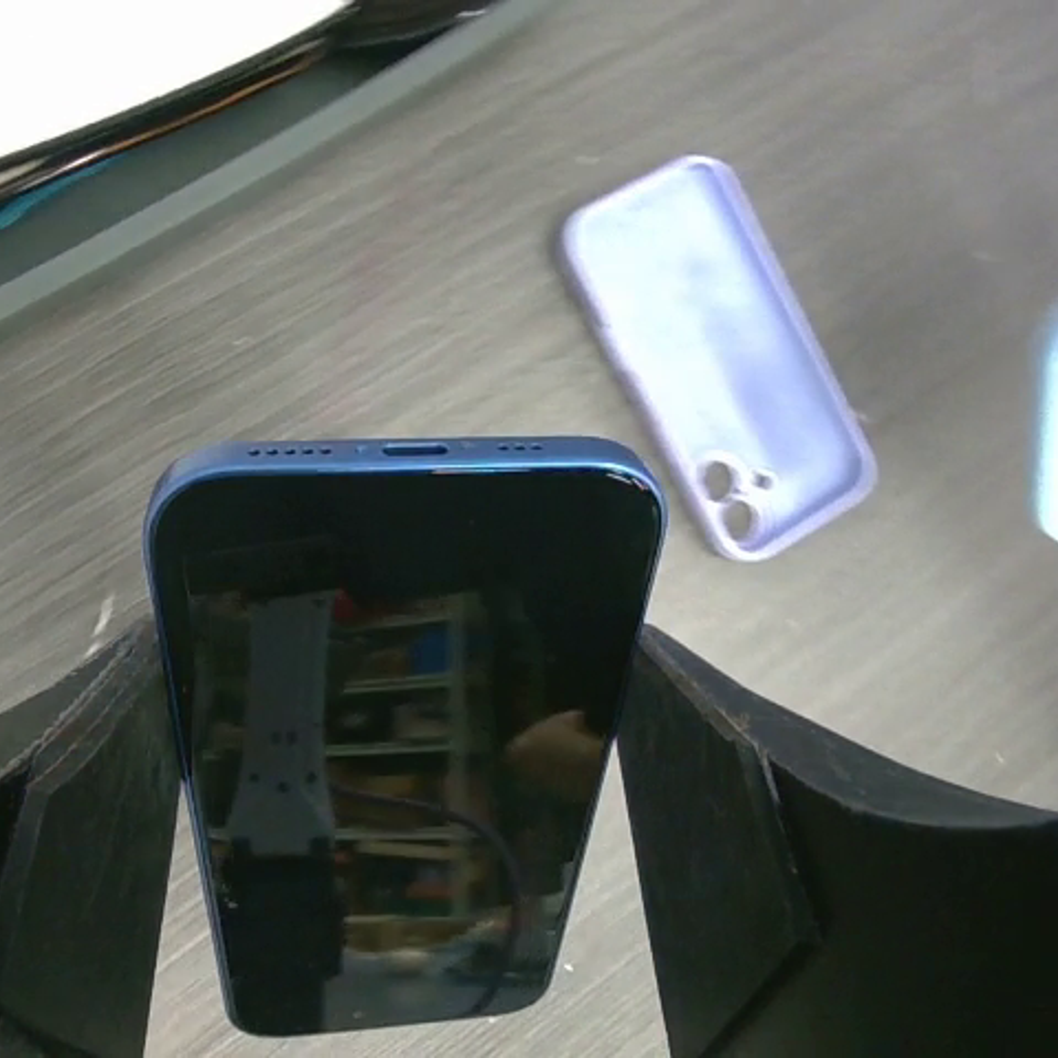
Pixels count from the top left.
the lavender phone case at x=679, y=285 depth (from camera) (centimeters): 33.9
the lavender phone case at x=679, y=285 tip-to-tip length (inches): 6.1
